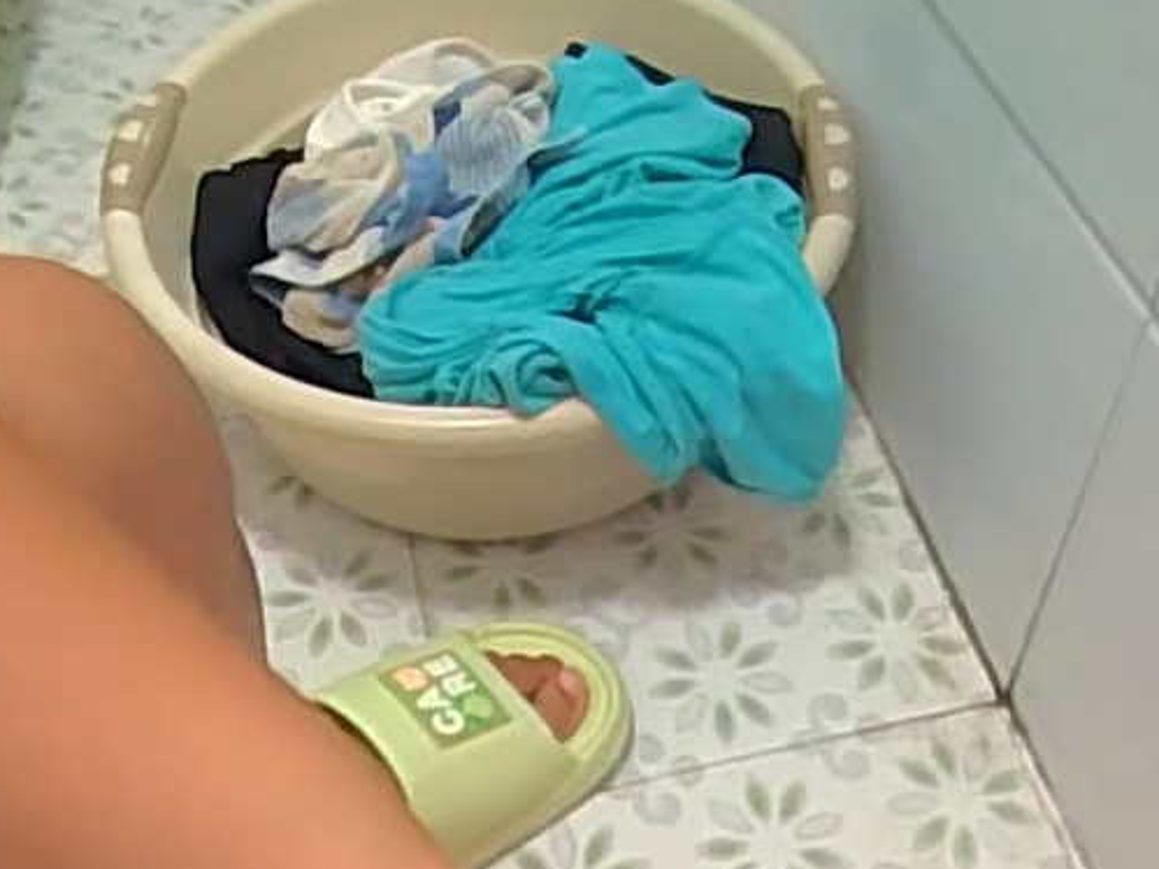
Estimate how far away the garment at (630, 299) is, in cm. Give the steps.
Opposite edges: (360, 314), (840, 454)
Physical size ≈ 27.3 cm
Size in pixels = √((840 − 360)² + (454 − 314)²) = 500 px
Focal length ≈ 1510 px
Distance = focal length × physical size ÷ size in pixels = 1510 × 27.3 ÷ 500 = 82.4 cm
